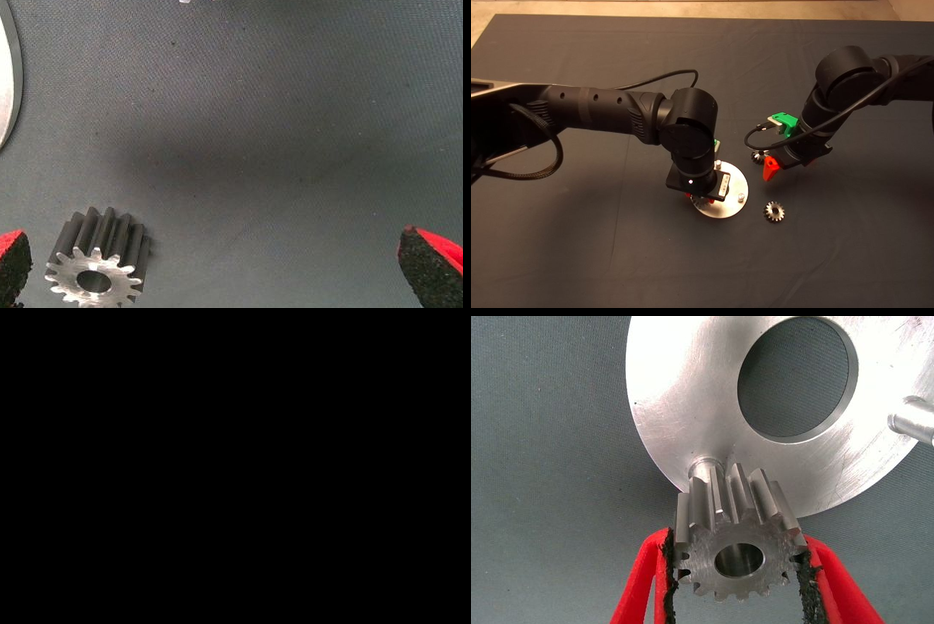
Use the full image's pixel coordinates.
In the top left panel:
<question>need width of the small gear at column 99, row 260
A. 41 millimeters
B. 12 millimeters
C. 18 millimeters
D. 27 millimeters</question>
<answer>A.</answer>
